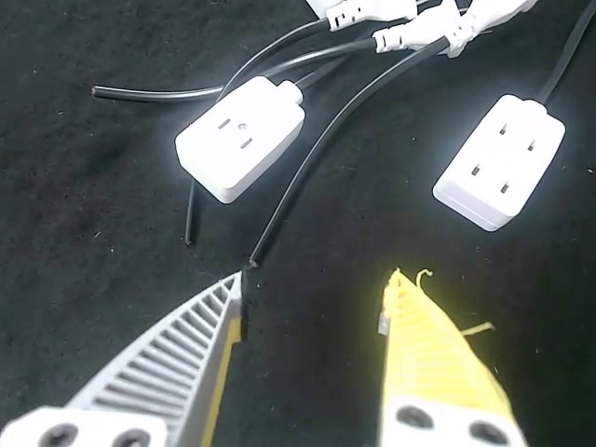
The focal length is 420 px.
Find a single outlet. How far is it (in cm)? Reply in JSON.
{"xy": [240, 139], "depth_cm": 16.4}
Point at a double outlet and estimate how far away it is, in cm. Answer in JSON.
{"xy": [500, 161], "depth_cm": 15.5}
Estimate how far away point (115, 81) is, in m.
0.202
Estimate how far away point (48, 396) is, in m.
0.163
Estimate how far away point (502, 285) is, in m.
0.162
